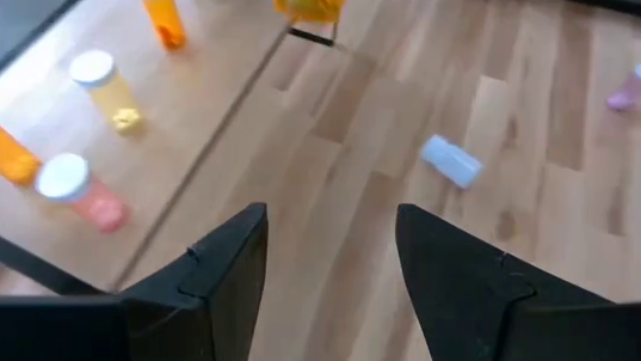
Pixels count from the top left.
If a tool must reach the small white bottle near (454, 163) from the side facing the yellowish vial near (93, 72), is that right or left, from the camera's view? Left
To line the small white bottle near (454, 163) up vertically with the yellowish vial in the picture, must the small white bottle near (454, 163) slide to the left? Yes
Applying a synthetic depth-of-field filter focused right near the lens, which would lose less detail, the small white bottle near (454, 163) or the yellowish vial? The yellowish vial
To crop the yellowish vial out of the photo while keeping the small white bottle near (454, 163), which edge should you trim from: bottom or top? Top
